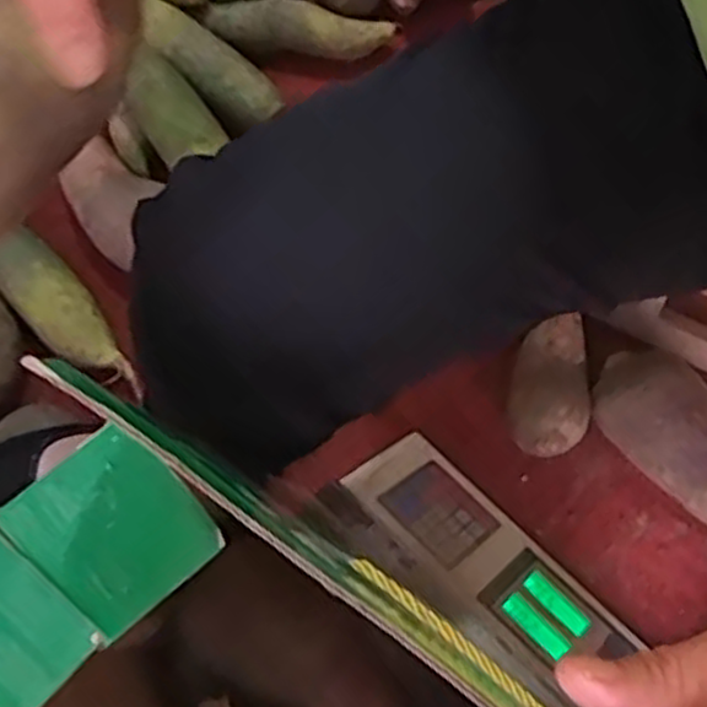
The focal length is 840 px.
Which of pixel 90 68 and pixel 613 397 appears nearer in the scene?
pixel 90 68

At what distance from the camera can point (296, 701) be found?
47.3 centimetres

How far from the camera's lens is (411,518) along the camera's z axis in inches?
25.19

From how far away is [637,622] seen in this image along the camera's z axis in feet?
2.03

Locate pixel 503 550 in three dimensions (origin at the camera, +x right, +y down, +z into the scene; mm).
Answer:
(122, 154, 649)

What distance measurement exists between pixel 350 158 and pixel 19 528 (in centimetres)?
20.2

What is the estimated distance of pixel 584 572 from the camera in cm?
64.9

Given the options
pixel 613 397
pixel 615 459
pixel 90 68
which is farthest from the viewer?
pixel 615 459

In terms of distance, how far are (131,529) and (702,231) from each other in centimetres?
31.7

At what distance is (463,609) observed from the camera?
58.5 cm

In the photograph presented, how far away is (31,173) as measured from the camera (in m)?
0.35

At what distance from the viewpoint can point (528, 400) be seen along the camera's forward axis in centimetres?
64.9

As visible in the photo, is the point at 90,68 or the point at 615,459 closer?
the point at 90,68

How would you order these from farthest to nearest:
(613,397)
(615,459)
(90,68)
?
(615,459) → (613,397) → (90,68)

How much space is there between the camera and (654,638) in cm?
61.1

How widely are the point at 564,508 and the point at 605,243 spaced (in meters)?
0.32

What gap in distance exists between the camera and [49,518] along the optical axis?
377 mm

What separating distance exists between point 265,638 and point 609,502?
32.3 centimetres

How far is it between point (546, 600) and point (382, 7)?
583 mm

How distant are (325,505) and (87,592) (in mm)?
244

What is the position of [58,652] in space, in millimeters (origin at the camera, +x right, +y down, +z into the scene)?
(-108, 115, 359)

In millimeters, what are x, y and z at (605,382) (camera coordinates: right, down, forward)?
(200, 23, 631)

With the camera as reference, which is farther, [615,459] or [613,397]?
[615,459]
